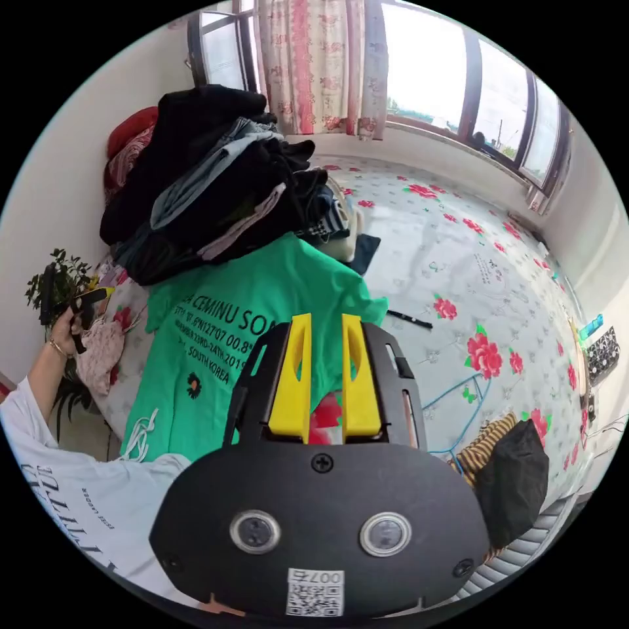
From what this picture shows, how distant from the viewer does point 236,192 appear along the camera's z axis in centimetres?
27.1

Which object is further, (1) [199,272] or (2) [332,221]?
(1) [199,272]

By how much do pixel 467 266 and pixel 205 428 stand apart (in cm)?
91.7

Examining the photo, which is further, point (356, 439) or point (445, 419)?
point (445, 419)

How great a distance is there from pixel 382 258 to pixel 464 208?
848 mm

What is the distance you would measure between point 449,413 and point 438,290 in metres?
0.336

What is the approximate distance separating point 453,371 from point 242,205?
0.583m

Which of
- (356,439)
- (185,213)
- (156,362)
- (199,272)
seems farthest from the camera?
(199,272)

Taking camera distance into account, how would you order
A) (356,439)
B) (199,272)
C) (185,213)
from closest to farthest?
(356,439) → (185,213) → (199,272)

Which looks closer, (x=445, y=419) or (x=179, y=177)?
(x=179, y=177)

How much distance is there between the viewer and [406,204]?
72.0cm

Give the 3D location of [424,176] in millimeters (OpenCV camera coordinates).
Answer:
(791, -1042, 949)

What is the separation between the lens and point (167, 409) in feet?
1.058

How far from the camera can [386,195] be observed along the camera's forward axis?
2.503ft

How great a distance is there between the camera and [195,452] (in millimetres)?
281

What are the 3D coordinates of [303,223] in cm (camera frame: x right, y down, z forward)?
(-2.2, -18.4, 32.1)

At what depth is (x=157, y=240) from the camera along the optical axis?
378 mm

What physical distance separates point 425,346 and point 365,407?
0.402m

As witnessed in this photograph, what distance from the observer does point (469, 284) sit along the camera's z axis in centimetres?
47.6

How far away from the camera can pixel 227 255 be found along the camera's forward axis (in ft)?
1.407

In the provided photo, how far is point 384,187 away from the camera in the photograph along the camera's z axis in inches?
32.15

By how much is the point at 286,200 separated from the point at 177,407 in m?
0.506

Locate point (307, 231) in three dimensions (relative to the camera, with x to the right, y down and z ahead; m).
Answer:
(-0.017, -0.191, 0.370)
